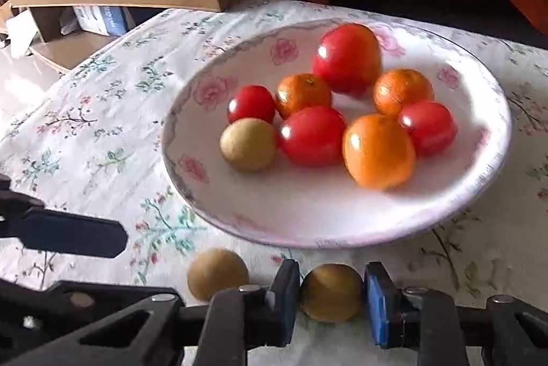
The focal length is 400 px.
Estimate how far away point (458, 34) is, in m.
0.298
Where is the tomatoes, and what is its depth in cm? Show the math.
Pixel: (346, 59)
Opposite edges: (337, 93), (360, 24)
Apparent size = √((360 − 337)² + (93 − 24)²) = 73 px
True size ≈ 4.4 cm
Distance from the camera = focal length × true size ÷ apparent size = 400 × 4.4 ÷ 73 = 24.1 cm
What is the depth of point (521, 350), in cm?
6.3
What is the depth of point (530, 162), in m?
0.204
